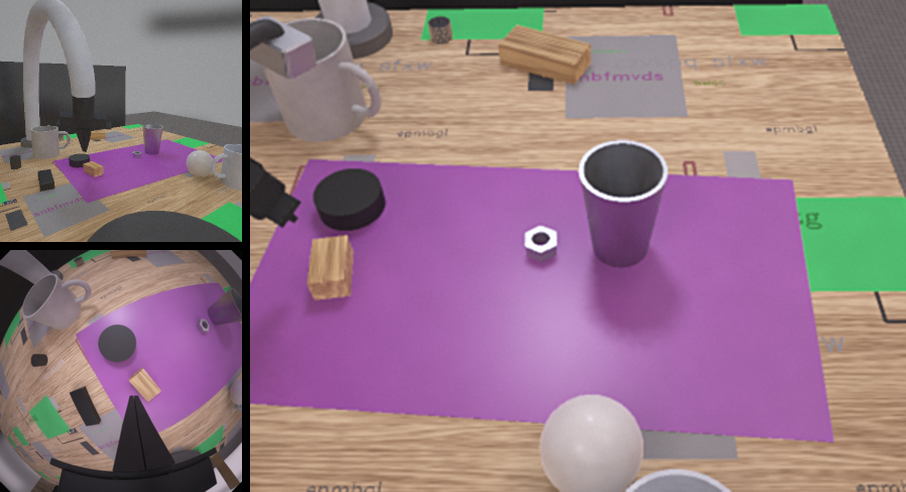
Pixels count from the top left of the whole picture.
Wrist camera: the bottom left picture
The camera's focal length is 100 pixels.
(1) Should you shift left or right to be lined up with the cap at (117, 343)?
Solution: Left.
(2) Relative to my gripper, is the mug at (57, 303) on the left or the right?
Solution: Left.
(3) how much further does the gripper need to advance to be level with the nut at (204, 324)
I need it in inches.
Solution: ~3.6 in.
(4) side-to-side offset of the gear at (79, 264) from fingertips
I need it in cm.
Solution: 12.7 cm left.
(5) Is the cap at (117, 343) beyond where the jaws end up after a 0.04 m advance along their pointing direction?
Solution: Yes.
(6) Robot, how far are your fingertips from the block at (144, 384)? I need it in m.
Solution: ~0.042 m.
